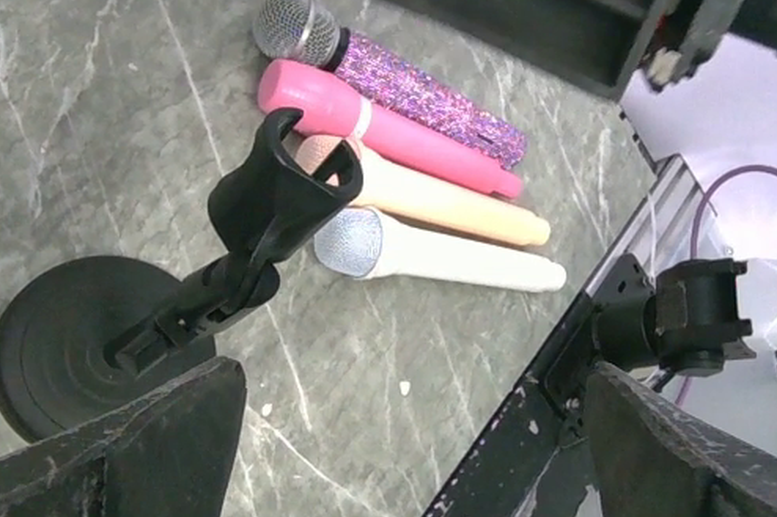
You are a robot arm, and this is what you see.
gripper pushed 11 cm where it points... still short of the white microphone at column 370, row 247? Return a boolean.
=> true
The pink microphone at column 301, row 87 sideways from the fingers: how far?
=> Approximately 8.7 cm to the left.
How far apart are the jaw tips and the purple glitter microphone at column 296, row 32?
=> Estimated at 35.9 cm.
